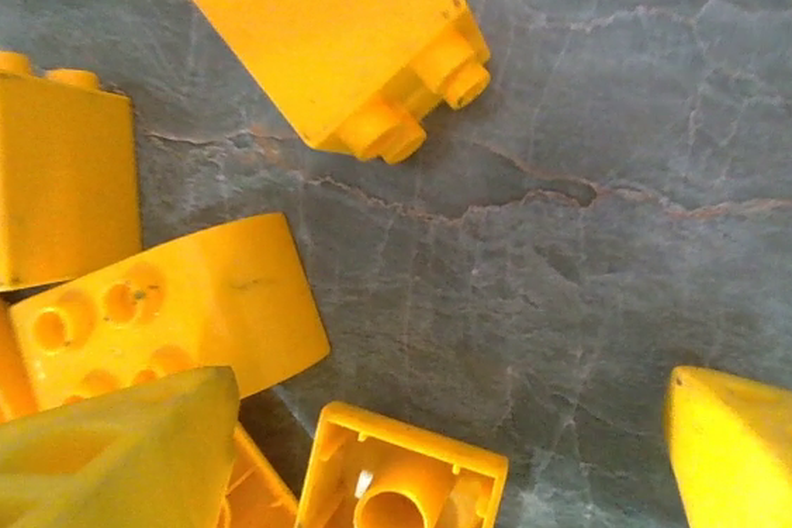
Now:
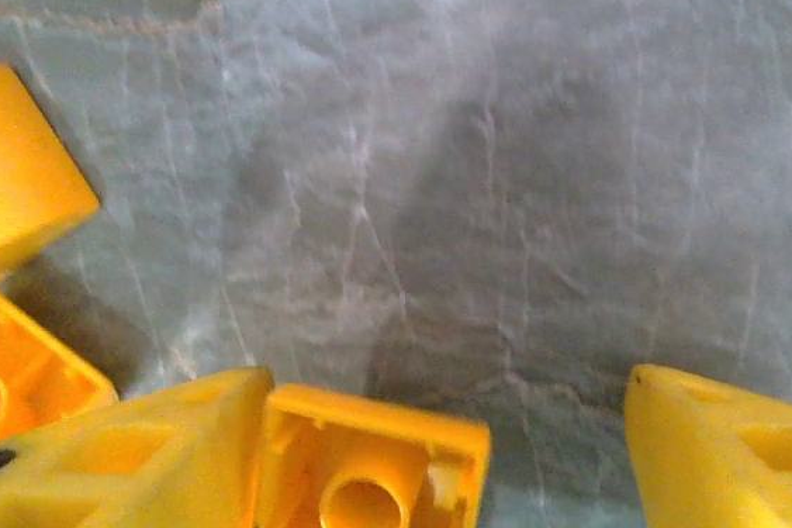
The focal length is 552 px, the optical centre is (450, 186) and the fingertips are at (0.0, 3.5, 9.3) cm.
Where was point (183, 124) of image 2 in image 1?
[424, 303]
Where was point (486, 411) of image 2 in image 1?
out of view
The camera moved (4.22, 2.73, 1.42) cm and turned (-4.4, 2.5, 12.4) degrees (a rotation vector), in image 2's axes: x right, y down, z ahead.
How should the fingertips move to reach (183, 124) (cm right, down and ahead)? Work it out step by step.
Same point in image 1: (424, 303)
Lens distortion: small
Corrected for the turn = (424, 303) rotated by (4.4, -2.5, -12.4) degrees = (421, 265)
Shift in x = 421 - 183 = 238 px
Pixels from centre = 421 - 450 = -29 px
Depth = (focal length · move right - pixels from centre · move ahead) / shift = (552 · 4.22 - (-29) · 1.42) / 238 = (2329.44 - (-41.18)) / 238 = 2370.62 / 238 = 10.0 cm
Right of the camera = (x - centre x) · depth / focal length = (183 - 450) · 10.0 / 552 = -4.8 cm
Down from the camera = (y - centre y) · depth / focal length = (124 - 186) · 10.0 / 552 = -1.1 cm
From the fingertips = (right, down, depth) - fingertips = (-4.8, -1.1, 10.0) - (0.0, 3.5, 9.3) = (-4.8, -4.6, 0.7) cm
Would the fingertips close on that exact spot? no
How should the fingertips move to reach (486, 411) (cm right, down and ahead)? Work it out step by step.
Same point in image 1: out of view, so can't triangulate
Depth ≈ 9.7 cm
Right of the camera = (x - centre x) · depth / focal length = (486 - 450) · 9.7 / 552 = 0.6 cm
Down from the camera = (y - centre y) · depth / focal length = (411 - 186) · 9.7 / 552 = 4.0 cm
From the fingertips = (right, down, depth) - fingertips = (0.6, 4.0, 9.7) - (0.0, 3.5, 9.3) = (0.6, 0.5, 0.4) cm
Would the fingertips close on that exact spot? yes
